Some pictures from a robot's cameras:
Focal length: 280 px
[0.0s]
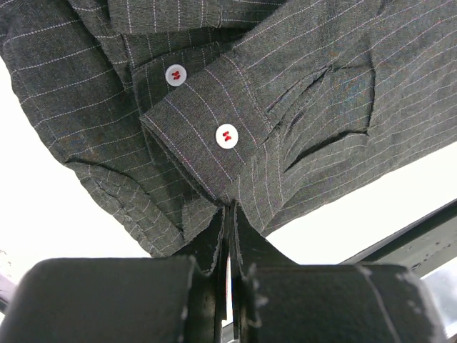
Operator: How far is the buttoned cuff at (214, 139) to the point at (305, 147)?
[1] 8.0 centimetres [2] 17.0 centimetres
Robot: 1
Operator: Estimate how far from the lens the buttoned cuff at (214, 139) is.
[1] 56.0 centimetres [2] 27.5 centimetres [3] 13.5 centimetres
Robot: 3
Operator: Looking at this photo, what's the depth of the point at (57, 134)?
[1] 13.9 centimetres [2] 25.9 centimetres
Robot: 1
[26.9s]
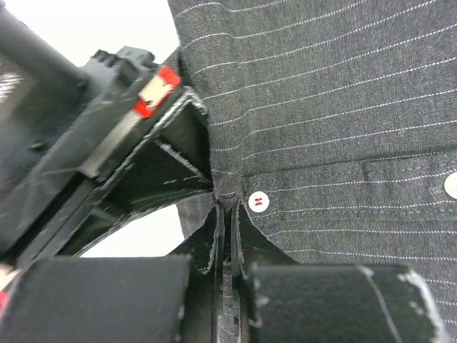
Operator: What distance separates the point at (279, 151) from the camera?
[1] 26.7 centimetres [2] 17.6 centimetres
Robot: 2
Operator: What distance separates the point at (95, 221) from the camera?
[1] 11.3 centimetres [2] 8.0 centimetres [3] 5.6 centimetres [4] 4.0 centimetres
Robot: 1
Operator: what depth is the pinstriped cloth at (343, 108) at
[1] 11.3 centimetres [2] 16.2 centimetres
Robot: 2
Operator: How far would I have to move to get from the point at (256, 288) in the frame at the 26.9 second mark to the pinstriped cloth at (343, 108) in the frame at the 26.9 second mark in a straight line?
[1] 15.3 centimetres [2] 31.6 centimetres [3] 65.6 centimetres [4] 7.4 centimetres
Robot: 1
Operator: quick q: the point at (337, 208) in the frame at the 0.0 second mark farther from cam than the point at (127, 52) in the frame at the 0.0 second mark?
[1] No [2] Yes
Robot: 2
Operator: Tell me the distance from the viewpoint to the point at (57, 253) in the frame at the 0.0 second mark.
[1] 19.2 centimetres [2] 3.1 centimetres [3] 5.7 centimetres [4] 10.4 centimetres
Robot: 1
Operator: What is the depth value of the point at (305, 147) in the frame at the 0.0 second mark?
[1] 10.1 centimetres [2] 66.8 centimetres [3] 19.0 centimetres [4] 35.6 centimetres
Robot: 3
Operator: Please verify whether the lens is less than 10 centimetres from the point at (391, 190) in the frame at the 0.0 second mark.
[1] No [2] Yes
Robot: 1
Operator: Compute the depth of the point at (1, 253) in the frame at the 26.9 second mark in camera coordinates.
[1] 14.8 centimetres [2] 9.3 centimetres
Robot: 2
